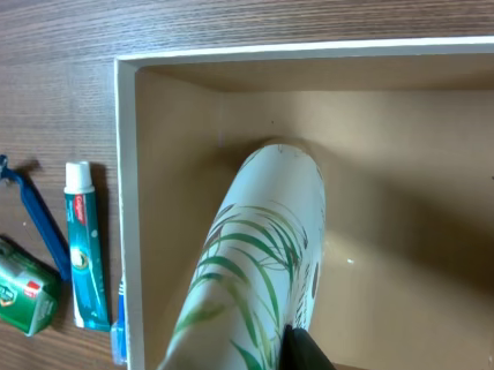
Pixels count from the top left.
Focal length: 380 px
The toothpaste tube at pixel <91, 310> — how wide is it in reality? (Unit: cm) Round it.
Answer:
Approx. 2 cm
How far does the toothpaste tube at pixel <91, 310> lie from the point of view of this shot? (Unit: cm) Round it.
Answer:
Approx. 31 cm
